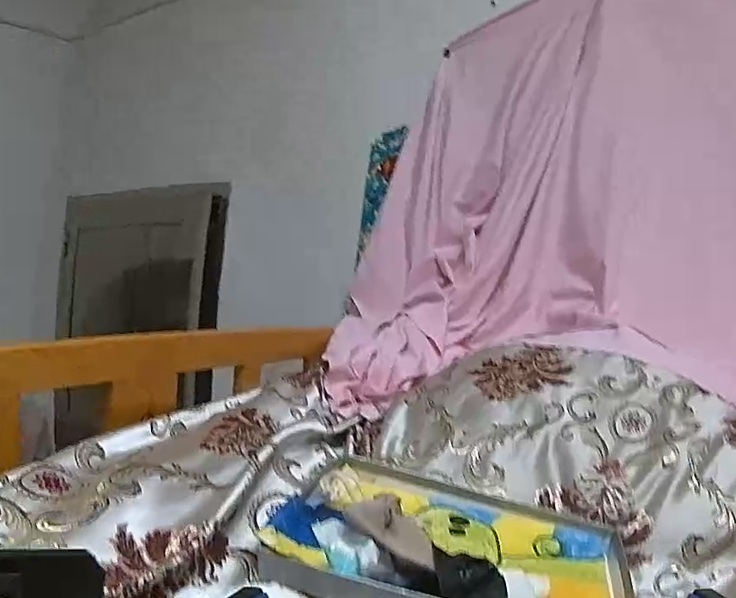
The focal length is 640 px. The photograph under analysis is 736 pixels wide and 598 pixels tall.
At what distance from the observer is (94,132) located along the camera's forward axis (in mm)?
2201

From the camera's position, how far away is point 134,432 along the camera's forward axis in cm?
70.9

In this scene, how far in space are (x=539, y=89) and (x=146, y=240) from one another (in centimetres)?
126.5

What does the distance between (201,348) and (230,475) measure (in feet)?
0.98

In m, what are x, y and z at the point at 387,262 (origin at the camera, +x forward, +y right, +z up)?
(1.391, 0.041, 0.078)

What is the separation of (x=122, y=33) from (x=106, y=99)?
26.4 cm

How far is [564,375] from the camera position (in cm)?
86.4

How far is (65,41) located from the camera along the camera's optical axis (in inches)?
91.44

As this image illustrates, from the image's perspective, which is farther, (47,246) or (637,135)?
(47,246)

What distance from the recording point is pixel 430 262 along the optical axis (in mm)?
1362

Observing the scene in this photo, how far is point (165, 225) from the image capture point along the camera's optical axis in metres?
1.89

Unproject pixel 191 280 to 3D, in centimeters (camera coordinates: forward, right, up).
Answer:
(180.7, -51.0, 7.0)

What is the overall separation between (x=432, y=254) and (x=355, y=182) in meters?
0.33

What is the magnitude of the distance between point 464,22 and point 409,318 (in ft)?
2.48

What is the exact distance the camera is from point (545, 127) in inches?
49.62

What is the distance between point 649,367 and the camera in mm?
859

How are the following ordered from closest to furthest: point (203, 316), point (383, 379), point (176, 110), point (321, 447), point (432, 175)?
point (321, 447), point (383, 379), point (432, 175), point (203, 316), point (176, 110)

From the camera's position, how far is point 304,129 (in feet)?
5.45

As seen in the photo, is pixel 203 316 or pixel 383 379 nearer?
pixel 383 379

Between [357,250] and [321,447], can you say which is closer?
[321,447]

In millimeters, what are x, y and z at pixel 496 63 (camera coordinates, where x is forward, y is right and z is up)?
(1359, 264, 542)

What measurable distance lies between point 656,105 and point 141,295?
154.7 centimetres

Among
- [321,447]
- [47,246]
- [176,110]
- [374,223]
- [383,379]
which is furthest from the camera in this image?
[47,246]
